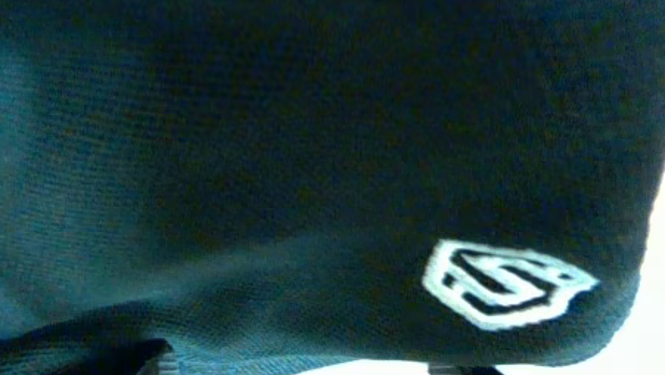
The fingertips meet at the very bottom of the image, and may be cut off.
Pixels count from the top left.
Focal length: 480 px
What's the spacing between the jaw tips and the black fabric at pixel (x=180, y=121) (millimeters)?
=> 56
lateral/vertical alignment correction for the logo
I need it in millimeters. Count right and up as positive.
=> (+29, +31)
